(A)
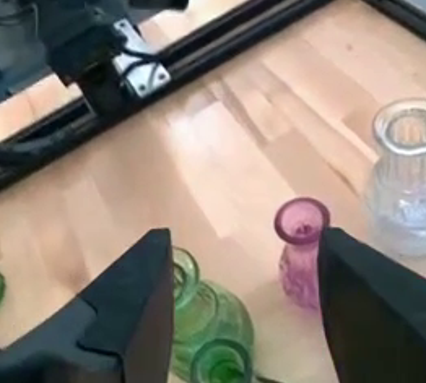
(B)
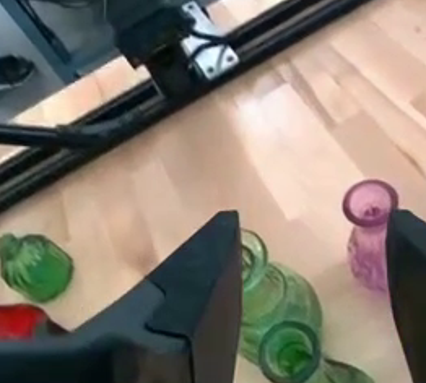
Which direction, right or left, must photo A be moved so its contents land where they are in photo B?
right
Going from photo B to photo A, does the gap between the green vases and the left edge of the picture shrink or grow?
shrink
